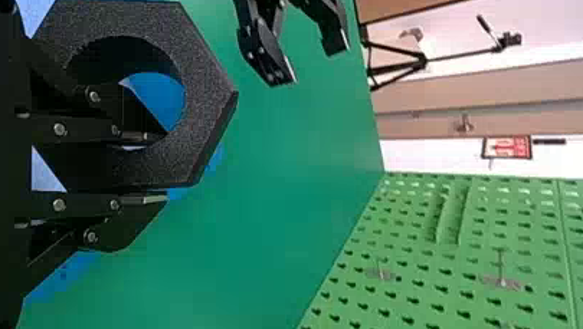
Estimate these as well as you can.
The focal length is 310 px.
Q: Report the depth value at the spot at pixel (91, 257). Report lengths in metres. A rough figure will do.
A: 0.27
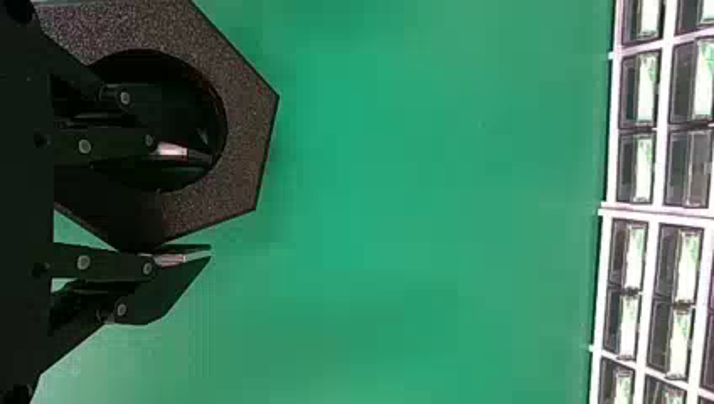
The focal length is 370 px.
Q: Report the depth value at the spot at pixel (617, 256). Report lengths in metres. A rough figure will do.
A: 0.40
